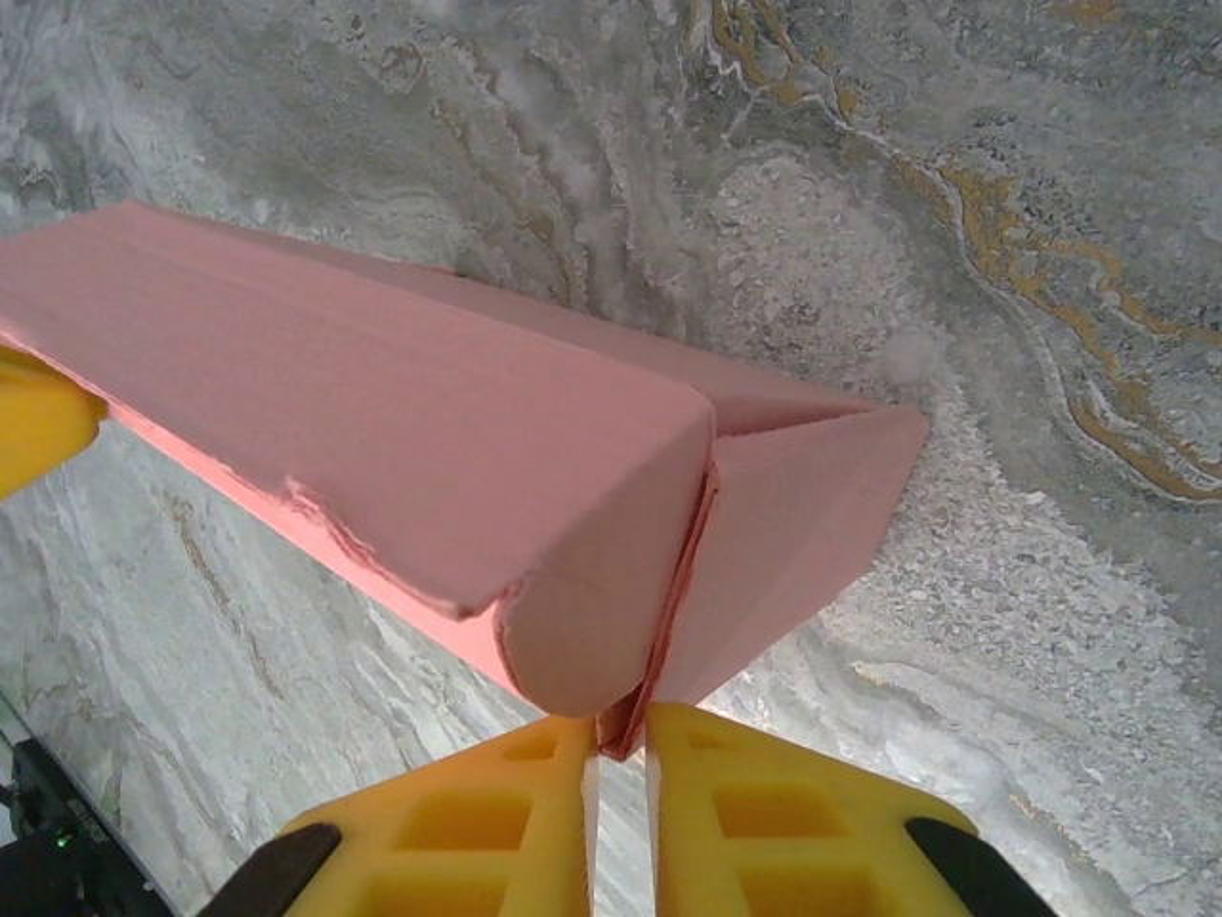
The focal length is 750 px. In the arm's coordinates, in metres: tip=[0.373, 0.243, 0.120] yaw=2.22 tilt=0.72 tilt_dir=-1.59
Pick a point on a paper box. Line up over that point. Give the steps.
Paper box: pixel (382, 421)
Going straight down, the gripper lands at: (621, 741)
Gap right in the image ~ -0.018 m
Gap up in the image ~ 0.041 m
Image right, in the arm's axes = (cos(yaw), sin(yaw)) = (cos(2.22), sin(2.22)) = (-0.605, 0.797)
Image up, in the arm's axes = (-sin(yaw), cos(yaw)) = (-0.797, -0.605)
Move = gap right * image right + gap up * image up = -0.018 * (-0.605, 0.797) + 0.041 * (-0.797, -0.605) = (-0.022, -0.039) m
Target = tip + move = (0.373, 0.243) + (-0.022, -0.039) = (0.351, 0.204) m
Length of the move = sqrt((-0.022)**2 + (-0.039)**2) = 0.045 m
Already lined up (within 0.02 m)? 0.045 >= 0.02, so no
